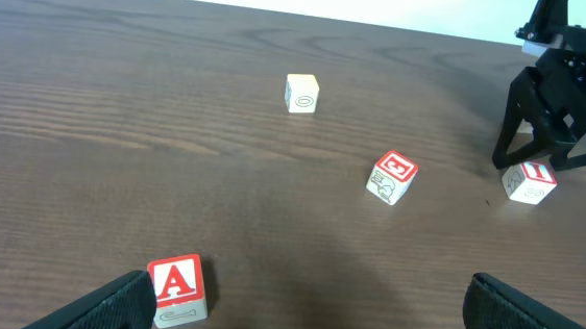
Depth to the spot at (326,176), please. Answer in cm. A rough figure will do. Close to 31 cm.
Checking: how far is the spot at (276,70) from my camera right now (cm)? A rough figure will do. The spot at (276,70) sits about 43 cm away.
Depth check: is the spot at (197,236) in front of the spot at (271,53) from the camera's point of view? Yes or no? yes
